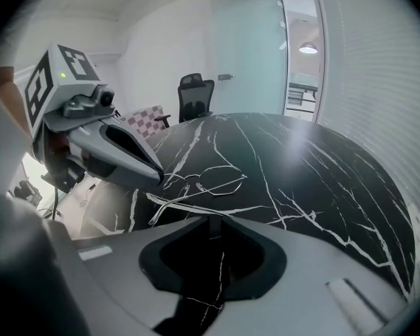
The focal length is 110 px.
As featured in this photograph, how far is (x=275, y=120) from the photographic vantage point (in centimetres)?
39.9

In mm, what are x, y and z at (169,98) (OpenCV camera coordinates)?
(-717, -1186, 1681)

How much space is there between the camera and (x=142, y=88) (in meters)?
1.685

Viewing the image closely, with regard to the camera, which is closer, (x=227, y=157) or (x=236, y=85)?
(x=227, y=157)

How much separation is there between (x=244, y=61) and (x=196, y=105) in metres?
0.857

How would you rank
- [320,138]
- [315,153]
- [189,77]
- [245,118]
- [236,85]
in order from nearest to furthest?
[315,153]
[320,138]
[245,118]
[189,77]
[236,85]

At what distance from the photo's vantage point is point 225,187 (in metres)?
0.165

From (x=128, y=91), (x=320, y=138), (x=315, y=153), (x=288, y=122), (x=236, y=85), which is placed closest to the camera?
(x=315, y=153)

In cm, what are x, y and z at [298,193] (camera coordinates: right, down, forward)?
(12.7, 3.8, 13.3)

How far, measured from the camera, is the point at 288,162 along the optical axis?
18.8 cm

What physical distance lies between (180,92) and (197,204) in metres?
1.651

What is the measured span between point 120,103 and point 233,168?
3.222 meters

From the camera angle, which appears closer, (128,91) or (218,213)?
(218,213)

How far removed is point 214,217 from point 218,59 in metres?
1.778

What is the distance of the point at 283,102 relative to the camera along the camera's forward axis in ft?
3.925

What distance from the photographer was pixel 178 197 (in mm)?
162

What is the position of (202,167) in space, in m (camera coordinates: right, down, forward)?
(-0.014, -0.001, 0.212)

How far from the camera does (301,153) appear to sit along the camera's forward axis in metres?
0.202

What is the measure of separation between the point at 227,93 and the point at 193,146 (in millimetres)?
1480

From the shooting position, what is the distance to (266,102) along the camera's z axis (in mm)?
1278

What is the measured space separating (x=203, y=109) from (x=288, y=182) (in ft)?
4.574

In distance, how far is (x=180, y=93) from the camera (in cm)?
133.7
